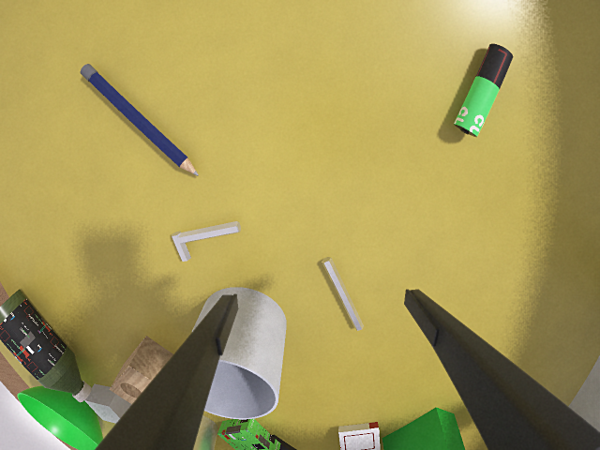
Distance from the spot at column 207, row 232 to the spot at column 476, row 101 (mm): 207
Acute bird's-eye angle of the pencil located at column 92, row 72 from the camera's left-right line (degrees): 45
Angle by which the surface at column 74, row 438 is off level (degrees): 61
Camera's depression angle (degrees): 65
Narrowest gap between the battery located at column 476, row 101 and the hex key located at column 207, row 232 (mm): 165
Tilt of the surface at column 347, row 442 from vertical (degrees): 60
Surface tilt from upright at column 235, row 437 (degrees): 81
